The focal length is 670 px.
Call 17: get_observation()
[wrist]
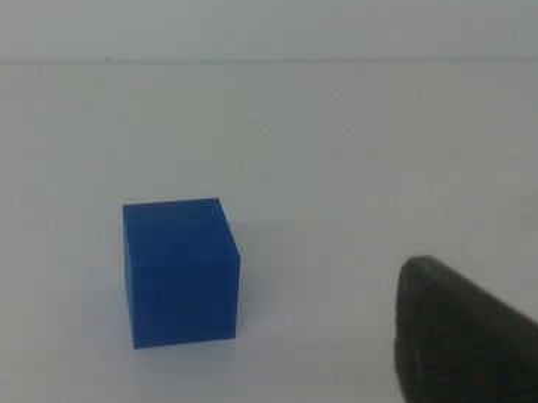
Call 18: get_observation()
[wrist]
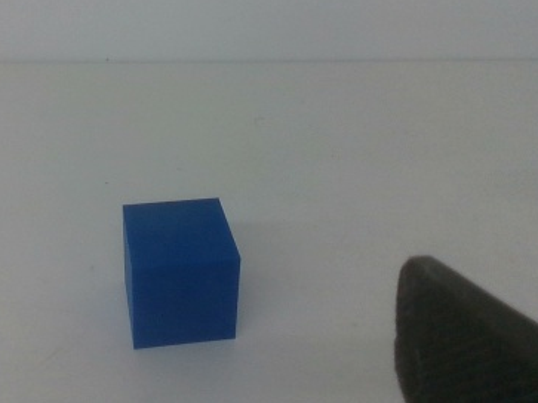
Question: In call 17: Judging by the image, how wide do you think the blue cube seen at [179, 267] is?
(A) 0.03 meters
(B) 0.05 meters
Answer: B

